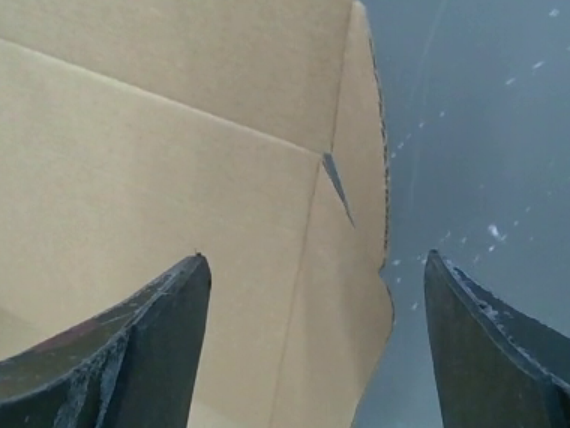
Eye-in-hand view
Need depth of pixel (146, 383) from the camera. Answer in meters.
0.100 meters

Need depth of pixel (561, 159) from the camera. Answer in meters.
0.369 meters

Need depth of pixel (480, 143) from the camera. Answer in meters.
0.381 meters

